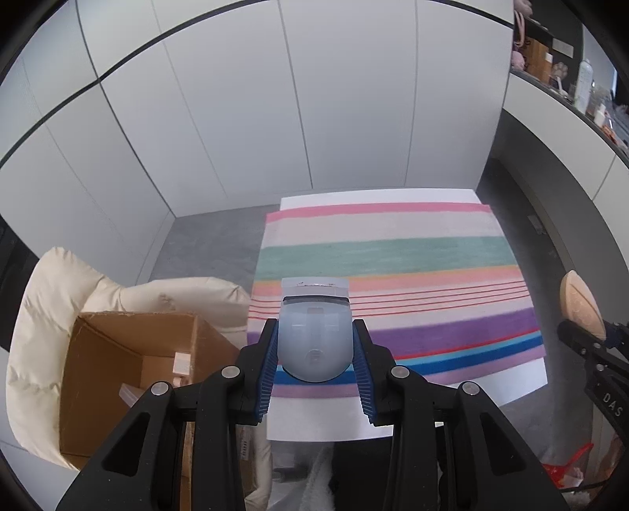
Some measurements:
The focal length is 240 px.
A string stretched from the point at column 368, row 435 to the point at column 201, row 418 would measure 0.342 metres.
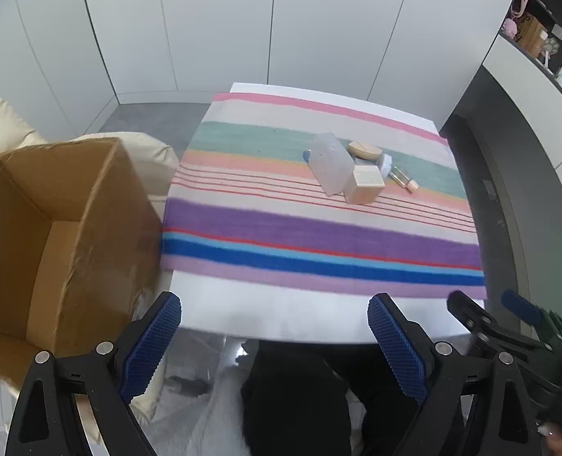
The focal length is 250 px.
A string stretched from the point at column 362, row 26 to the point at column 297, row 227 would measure 0.866 metres.
